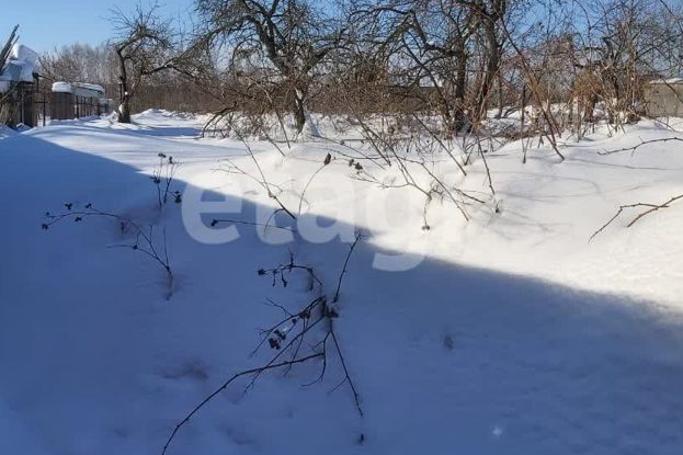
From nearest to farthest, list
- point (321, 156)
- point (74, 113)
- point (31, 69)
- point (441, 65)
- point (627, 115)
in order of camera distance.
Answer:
1. point (321, 156)
2. point (627, 115)
3. point (441, 65)
4. point (31, 69)
5. point (74, 113)

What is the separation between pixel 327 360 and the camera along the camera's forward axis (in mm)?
2602

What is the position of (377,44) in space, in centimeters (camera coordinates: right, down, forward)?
(44, -226, 797)

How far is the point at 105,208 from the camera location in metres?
3.61

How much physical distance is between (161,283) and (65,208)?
0.96m

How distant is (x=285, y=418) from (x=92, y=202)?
196 centimetres

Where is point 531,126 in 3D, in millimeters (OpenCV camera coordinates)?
(1240, -662, 4270)

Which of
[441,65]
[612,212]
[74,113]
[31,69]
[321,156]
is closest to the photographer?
[612,212]

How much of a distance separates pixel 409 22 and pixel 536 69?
365 centimetres

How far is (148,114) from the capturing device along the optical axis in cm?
2701

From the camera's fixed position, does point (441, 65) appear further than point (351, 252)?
Yes

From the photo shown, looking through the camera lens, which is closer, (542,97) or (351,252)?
(351,252)

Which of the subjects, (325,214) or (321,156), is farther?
(321,156)

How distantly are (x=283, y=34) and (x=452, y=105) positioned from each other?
29.0ft

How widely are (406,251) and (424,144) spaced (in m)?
1.59

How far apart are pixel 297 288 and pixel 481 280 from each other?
0.82 metres

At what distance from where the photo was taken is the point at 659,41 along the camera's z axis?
6.79 meters

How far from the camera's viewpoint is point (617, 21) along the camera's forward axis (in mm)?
5769

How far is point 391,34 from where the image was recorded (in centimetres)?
788

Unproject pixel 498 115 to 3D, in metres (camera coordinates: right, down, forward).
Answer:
(1.06, -0.76, 4.41)

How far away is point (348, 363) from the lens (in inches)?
101

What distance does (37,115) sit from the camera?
613 inches

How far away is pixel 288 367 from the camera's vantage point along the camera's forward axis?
258 centimetres
